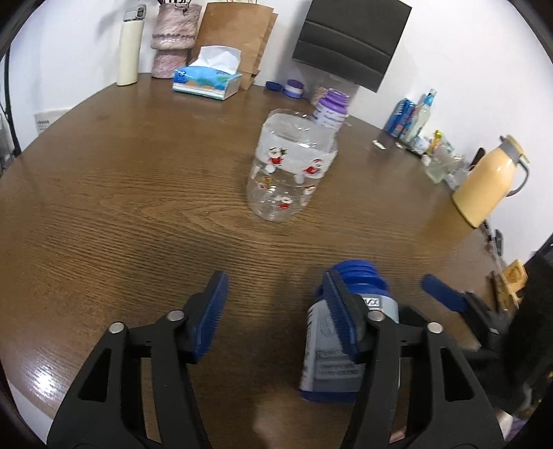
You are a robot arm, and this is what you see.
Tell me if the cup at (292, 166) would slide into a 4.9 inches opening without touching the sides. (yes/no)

yes

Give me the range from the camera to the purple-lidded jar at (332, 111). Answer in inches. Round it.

14 inches

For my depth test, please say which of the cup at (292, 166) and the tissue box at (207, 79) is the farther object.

the tissue box

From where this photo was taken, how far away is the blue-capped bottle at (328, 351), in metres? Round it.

0.10 metres

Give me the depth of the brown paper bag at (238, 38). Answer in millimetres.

402 millimetres

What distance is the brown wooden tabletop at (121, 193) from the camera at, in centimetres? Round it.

18 centimetres

